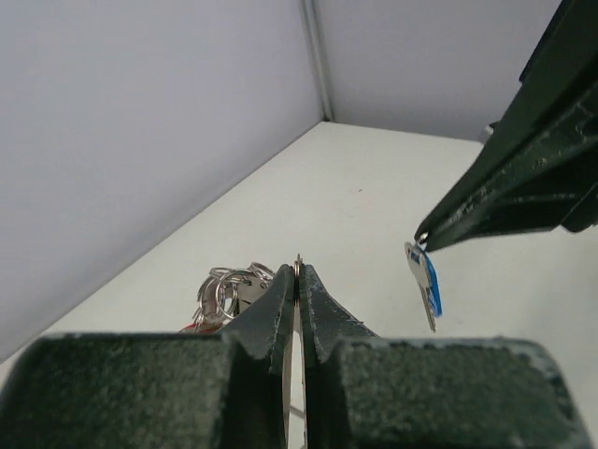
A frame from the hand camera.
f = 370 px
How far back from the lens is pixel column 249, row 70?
76.1 centimeters
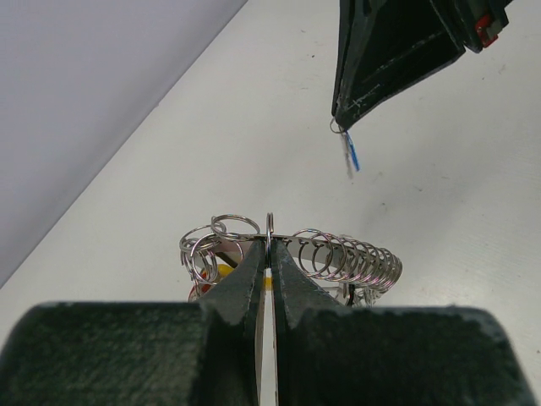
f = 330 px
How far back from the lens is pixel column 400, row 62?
19.0 centimeters
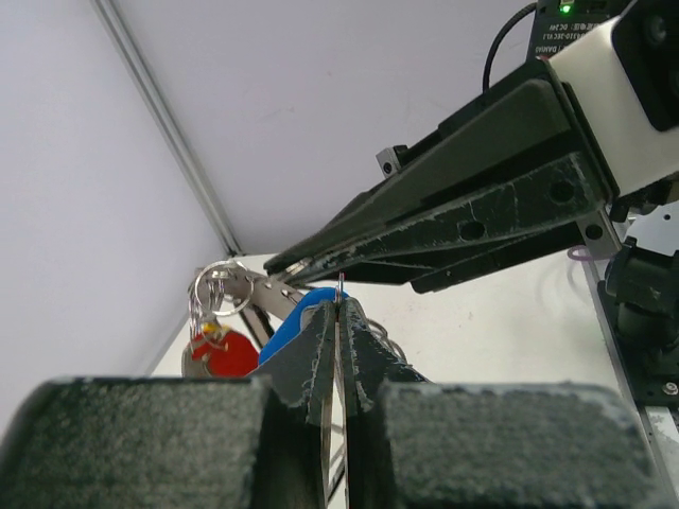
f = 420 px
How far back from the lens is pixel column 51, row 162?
61.2 centimeters
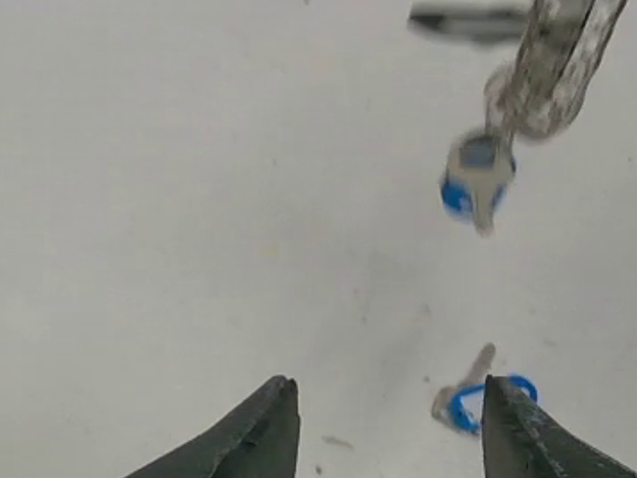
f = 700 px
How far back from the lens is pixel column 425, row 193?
42.5 centimeters
